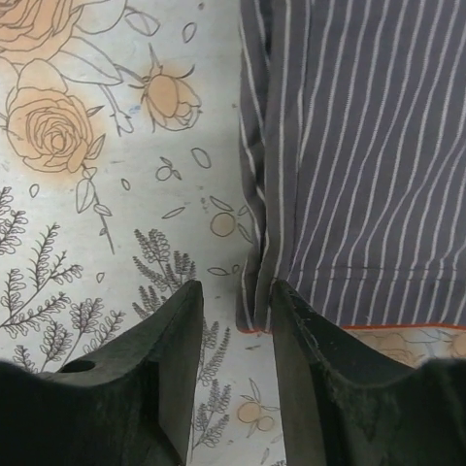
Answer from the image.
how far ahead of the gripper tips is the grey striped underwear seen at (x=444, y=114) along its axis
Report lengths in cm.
5.4
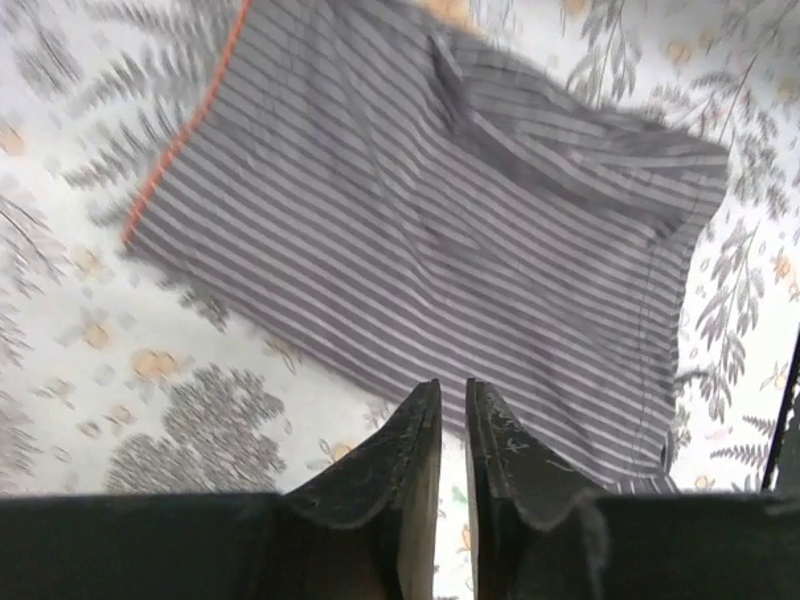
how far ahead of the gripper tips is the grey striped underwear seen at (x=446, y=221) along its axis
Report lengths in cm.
13.3
